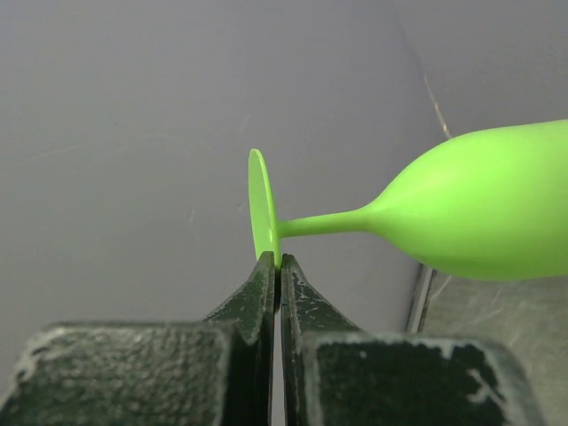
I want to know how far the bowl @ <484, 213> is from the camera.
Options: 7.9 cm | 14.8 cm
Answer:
14.8 cm
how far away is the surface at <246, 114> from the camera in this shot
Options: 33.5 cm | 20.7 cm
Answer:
33.5 cm
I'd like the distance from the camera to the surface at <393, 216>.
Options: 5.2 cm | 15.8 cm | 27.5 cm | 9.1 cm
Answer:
15.8 cm
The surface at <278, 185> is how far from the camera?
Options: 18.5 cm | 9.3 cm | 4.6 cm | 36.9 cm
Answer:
36.9 cm
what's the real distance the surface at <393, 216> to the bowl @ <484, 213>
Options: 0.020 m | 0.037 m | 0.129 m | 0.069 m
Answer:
0.037 m
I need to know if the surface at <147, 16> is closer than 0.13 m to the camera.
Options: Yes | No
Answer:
No
